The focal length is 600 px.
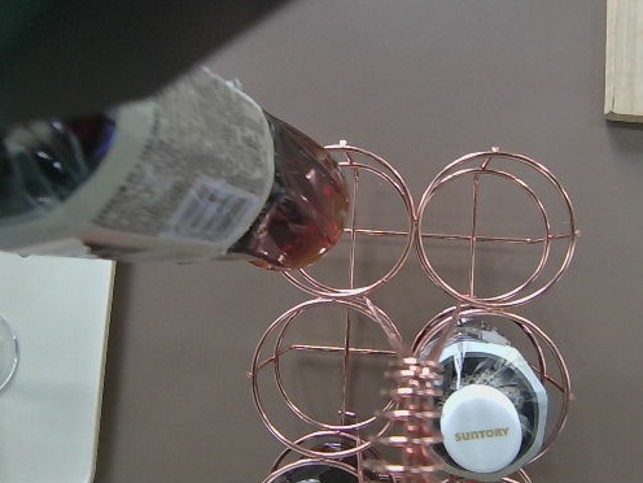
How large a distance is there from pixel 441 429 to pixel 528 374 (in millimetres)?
46

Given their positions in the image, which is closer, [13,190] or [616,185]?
[13,190]

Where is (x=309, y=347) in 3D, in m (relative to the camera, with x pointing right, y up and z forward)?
(-0.009, -0.078, 0.453)

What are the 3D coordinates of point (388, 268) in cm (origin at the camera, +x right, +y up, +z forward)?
(5.1, -2.0, 45.5)

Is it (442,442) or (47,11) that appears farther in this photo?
(442,442)

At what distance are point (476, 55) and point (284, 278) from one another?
23.2cm

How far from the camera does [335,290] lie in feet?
1.493

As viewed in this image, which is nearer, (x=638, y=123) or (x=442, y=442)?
(x=442, y=442)

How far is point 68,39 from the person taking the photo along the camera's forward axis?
0.081m

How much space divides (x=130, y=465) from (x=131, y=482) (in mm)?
12

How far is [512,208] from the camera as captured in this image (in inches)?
17.73

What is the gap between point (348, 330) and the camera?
44.9cm

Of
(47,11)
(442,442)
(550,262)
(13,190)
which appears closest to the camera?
(47,11)

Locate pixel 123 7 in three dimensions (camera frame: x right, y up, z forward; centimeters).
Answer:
(-2.5, 3.0, 7.7)

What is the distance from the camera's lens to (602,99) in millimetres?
452

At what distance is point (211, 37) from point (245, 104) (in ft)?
0.337

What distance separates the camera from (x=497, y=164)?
456mm

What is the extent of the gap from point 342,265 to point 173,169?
1.008 feet

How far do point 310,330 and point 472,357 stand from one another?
0.709 ft

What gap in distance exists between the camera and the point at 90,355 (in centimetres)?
47.2

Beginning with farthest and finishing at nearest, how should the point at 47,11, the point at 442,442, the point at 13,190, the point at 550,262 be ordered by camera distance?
1. the point at 550,262
2. the point at 442,442
3. the point at 13,190
4. the point at 47,11

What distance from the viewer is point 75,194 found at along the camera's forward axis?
0.481 feet

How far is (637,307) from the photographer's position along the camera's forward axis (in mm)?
431
